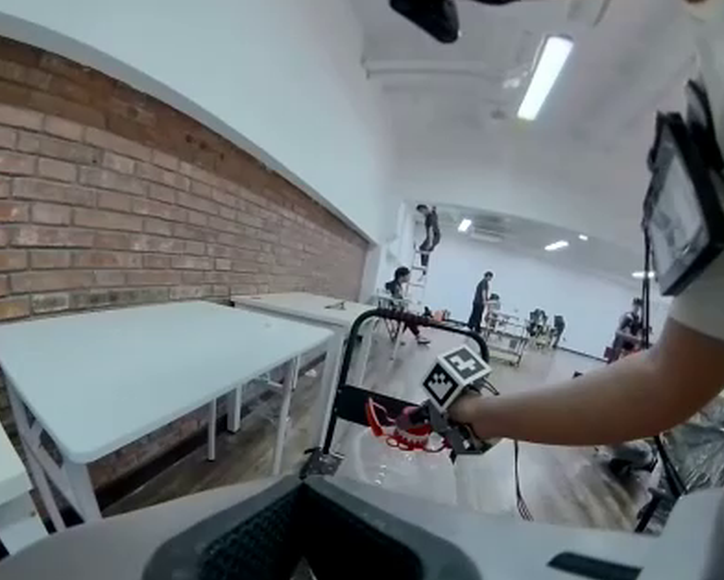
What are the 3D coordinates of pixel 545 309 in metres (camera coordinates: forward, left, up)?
(4.840, -3.331, -0.238)

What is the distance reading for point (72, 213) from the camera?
492 millimetres

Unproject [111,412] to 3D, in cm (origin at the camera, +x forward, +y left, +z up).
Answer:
(21.7, 28.6, -13.4)

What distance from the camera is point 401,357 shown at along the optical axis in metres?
3.628

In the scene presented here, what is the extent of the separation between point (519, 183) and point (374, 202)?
1.964 m

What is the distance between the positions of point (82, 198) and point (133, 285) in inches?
12.41

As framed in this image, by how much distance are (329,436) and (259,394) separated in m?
0.790

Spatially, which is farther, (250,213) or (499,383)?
(499,383)

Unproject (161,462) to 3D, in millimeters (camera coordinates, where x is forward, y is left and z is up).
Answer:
(819, 823, -713)

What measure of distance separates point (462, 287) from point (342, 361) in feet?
15.255

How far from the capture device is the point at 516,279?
503.6 cm

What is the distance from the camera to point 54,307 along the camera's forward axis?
1.485ft

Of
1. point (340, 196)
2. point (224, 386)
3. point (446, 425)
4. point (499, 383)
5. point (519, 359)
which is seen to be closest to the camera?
point (224, 386)

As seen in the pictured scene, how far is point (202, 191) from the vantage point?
0.963m

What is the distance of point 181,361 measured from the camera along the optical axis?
416 millimetres

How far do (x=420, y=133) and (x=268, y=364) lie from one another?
13.219 feet

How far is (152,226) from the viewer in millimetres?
759

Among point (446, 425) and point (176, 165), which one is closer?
point (446, 425)

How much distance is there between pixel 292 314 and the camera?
1145 millimetres

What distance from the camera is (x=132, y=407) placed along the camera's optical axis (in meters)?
0.242

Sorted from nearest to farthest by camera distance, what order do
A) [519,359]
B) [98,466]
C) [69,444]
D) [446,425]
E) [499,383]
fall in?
[69,444], [446,425], [98,466], [499,383], [519,359]

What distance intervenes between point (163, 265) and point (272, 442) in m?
1.054

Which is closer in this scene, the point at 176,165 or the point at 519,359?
the point at 176,165
